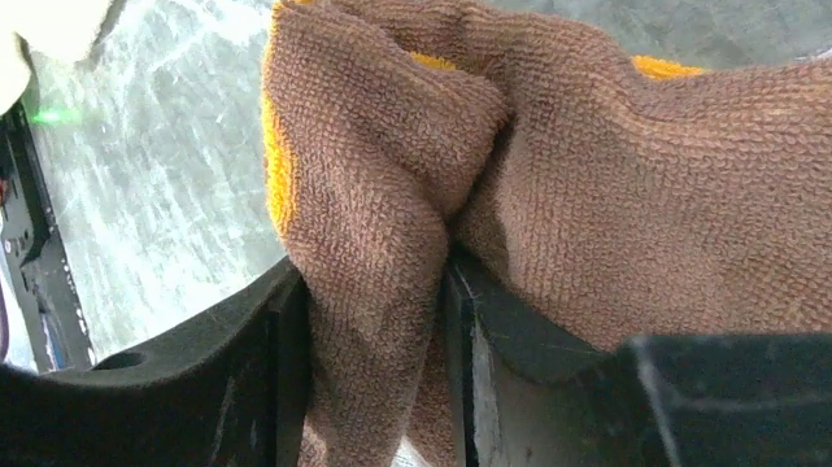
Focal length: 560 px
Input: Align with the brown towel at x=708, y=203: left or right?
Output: right
